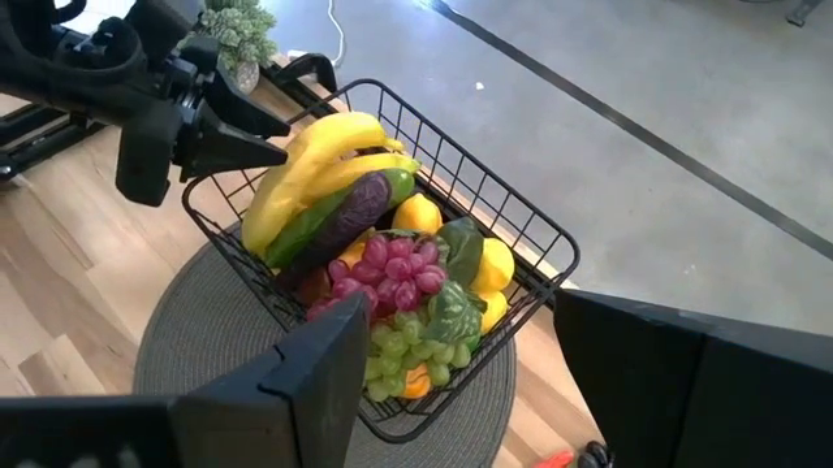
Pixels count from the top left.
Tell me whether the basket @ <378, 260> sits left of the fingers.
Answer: yes
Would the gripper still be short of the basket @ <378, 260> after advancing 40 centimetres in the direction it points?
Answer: no
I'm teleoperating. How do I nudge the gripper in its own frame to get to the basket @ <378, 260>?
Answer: 4.8 centimetres left, 7.9 centimetres down, 20.7 centimetres forward
